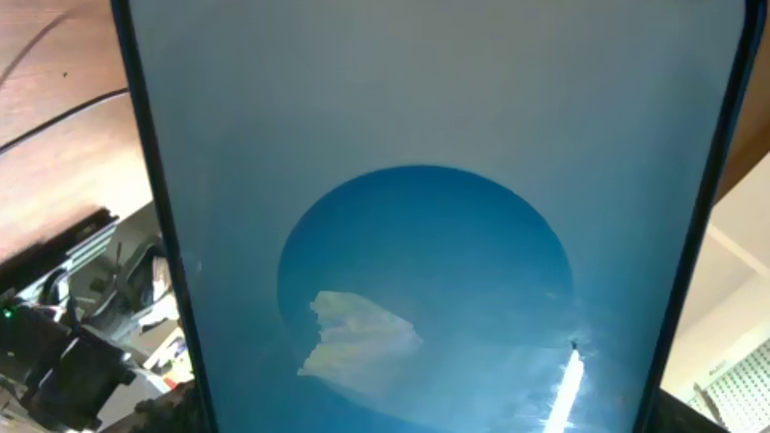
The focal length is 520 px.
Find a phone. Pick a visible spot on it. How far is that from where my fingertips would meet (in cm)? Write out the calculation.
Where the fingertips would meet: at (433, 410), depth: about 9.5 cm
Phone: at (435, 111), depth: about 6.6 cm
Ahead = object depth - fingertip depth = 6.6 - 9.5 = -2.9 cm
Right of the fingertips: about 0.1 cm
Down from the fingertips: about -4.8 cm
Total distance = sqrt(ahead^2 + right^2 + down^2) = sqrt((-2.9)^2 + 0.1^2 + (-4.8)^2) = 5.6 cm
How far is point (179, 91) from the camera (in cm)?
6.4
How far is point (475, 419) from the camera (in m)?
0.089
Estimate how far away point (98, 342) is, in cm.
52.7
